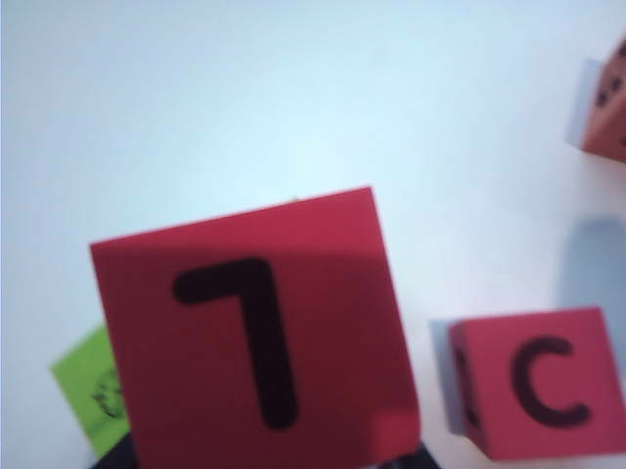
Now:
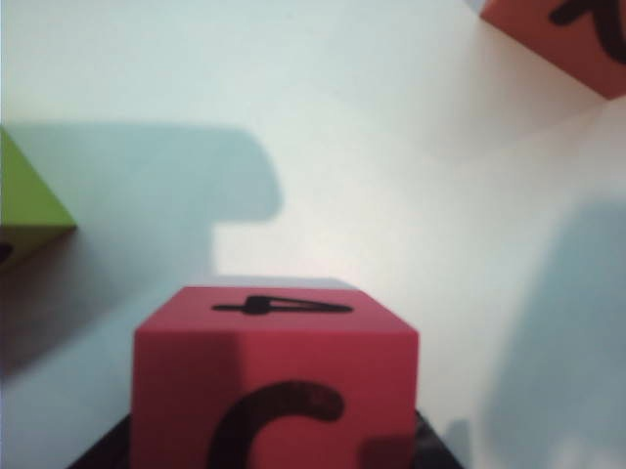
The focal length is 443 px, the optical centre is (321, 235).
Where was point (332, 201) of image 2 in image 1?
[521, 265]
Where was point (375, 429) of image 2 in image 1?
[585, 358]
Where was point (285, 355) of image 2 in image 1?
[528, 323]
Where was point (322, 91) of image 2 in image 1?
[502, 206]
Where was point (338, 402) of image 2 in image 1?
[562, 345]
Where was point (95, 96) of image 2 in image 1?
[383, 229]
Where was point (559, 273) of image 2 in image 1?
out of view
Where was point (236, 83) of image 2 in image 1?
[453, 210]
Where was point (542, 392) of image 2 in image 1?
out of view
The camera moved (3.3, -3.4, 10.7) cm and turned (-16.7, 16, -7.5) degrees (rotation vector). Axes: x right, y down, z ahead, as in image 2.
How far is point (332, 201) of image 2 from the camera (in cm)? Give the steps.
Same point in image 1: (521, 265)
Lens distortion: small
With the camera's turn undone = (521, 265) rotated by (16.7, -16, 7.5) degrees = (390, 153)
Parallax in x = 390 - 332 = 58 px
Pixels from centre = 390 - 321 = 69 px
Depth = (focal length × move right - pixels from centre × move ahead) / parallax = (443 × 3.3 - 69 × 10.7) / 58 = (1461.9 - 738.3) / 58 = 723.6 / 58 = 12.5 cm
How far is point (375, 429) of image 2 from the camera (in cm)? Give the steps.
Same point in image 1: (585, 358)
Lens distortion: small
With the camera's turn undone = (585, 358) rotated by (16.7, -16, 7.5) degrees = (423, 241)
Parallax in y = 241 - 429 = -188 px
Pixels from centre = 241 - 235 = 6 px
Depth = (focal length × move down - pixels from centre × move ahead) / parallax = (443 × (-3.4) - 6 × 10.7) / (-188) = (-1506.2 - 64.2) / (-188) = -1570.4 / (-188) = 8.4 cm
